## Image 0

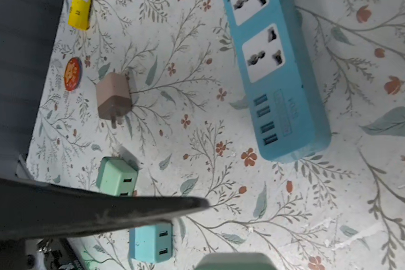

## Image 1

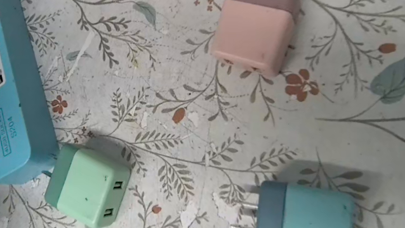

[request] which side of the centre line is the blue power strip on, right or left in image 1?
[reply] left
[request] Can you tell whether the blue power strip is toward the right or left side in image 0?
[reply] right
